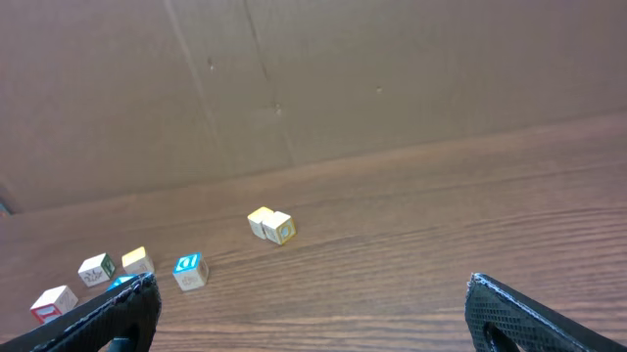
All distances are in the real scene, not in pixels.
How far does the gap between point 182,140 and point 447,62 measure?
0.531 metres

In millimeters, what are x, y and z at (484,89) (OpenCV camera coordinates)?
(296, -146, 538)

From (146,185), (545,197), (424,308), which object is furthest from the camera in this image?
(146,185)

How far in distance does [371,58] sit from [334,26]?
82 mm

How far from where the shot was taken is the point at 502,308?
77mm

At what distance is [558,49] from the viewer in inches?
19.51

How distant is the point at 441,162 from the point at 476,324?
1.500 feet

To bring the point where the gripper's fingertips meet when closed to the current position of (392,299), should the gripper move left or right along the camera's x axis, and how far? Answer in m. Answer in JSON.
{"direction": "right", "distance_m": 0.078}

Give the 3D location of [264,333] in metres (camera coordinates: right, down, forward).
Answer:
(-0.045, 0.153, 0.304)

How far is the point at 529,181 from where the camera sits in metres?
0.411

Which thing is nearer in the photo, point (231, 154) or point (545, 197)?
point (545, 197)

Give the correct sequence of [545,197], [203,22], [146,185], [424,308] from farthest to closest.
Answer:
[146,185] > [203,22] > [545,197] > [424,308]

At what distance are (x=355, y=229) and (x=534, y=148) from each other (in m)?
0.311

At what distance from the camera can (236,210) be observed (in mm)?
544

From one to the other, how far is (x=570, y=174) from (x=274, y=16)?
494mm

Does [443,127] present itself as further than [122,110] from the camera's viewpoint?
No

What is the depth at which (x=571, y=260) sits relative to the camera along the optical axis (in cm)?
29.0

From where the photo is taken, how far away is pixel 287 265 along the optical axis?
384 millimetres

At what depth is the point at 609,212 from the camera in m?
0.330

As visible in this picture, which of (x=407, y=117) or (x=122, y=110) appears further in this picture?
(x=122, y=110)

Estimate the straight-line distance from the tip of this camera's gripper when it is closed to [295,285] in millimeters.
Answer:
272

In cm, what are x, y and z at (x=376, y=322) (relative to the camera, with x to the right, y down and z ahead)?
(6.0, 13.3, 28.5)

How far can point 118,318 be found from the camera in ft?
0.246

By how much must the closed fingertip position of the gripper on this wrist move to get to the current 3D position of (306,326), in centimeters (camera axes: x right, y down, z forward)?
(-0.4, 10.9, 20.5)

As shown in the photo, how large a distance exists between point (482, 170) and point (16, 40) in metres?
0.891

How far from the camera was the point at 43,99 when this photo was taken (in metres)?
0.682

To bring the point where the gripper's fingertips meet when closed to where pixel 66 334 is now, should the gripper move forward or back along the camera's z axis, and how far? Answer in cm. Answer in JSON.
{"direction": "back", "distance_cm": 3.4}
